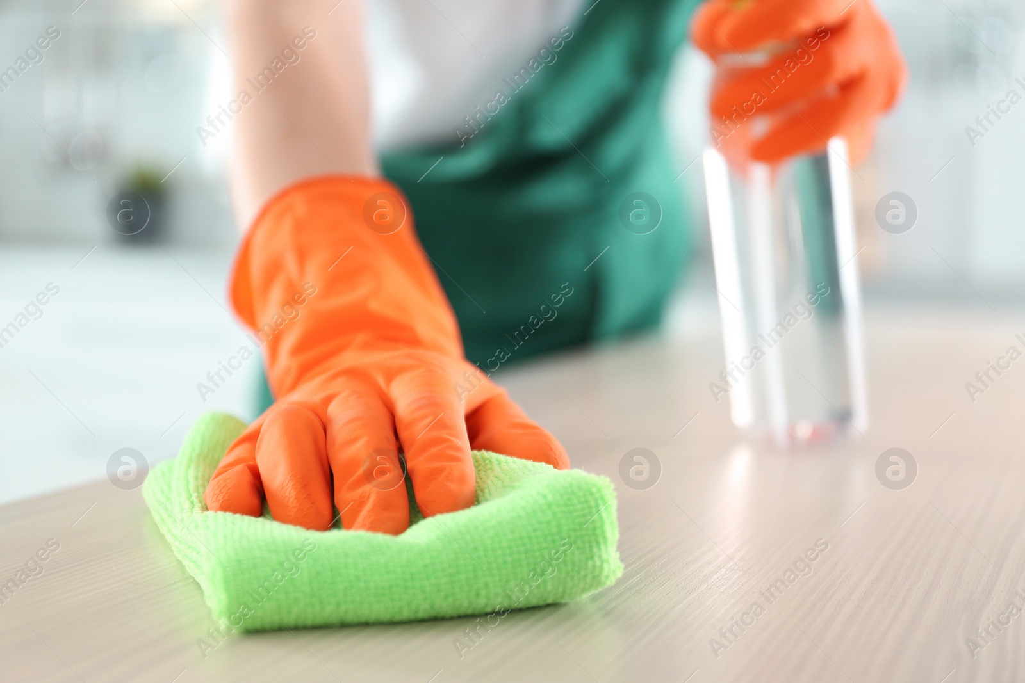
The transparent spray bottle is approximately 7.6 centimeters in width.
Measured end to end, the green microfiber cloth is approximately 16.7 centimeters.
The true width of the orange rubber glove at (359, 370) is 12.6 centimeters.
